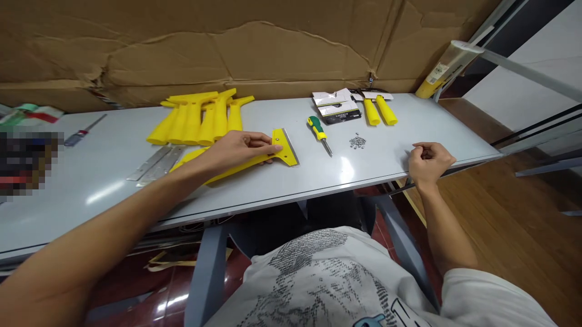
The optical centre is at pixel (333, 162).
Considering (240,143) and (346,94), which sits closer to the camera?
(240,143)

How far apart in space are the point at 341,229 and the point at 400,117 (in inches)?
18.85

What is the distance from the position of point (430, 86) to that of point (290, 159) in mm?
544

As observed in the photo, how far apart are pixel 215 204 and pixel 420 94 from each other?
0.711m

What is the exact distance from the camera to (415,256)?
36.3 centimetres

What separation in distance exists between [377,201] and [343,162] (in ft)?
0.927

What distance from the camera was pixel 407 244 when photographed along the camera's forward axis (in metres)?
0.383

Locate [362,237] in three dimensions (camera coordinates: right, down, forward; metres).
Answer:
(0.087, 0.299, 0.435)

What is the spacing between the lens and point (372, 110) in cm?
40.7

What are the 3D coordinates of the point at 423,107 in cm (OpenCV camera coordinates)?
(29.6, -24.1, 48.0)

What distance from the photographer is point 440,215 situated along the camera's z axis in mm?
308

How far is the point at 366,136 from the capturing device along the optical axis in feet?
1.228

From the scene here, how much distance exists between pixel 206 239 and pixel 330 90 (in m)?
0.652

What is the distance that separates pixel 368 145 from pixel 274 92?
1.108ft

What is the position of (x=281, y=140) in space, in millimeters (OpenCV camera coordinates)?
(-103, -58, 289)

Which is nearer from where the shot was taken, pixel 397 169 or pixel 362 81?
pixel 397 169

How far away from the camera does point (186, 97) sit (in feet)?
1.146

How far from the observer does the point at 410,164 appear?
312mm

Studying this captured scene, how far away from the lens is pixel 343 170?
0.317m

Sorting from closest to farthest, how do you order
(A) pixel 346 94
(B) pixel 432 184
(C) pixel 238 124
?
1. (B) pixel 432 184
2. (C) pixel 238 124
3. (A) pixel 346 94

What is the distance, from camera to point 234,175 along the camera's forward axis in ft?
0.955

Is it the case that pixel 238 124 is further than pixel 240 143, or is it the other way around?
pixel 238 124

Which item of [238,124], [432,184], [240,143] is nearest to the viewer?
[240,143]
